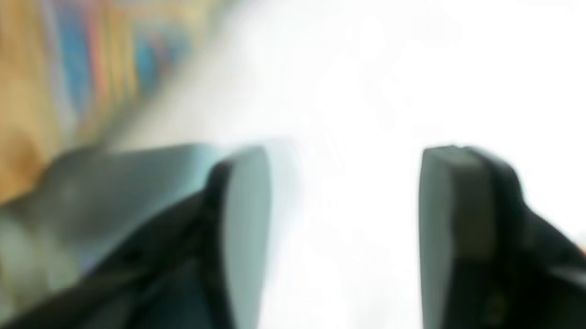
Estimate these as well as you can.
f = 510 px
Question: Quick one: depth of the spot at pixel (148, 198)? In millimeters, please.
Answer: 144 mm

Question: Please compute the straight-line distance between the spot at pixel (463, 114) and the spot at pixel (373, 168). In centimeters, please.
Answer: 5.3 cm

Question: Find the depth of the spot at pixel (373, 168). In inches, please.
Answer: 7.4 in

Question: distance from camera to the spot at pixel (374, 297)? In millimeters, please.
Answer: 196 mm

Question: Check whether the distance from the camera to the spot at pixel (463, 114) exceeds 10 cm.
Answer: yes

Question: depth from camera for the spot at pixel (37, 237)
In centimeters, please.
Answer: 13.0 cm

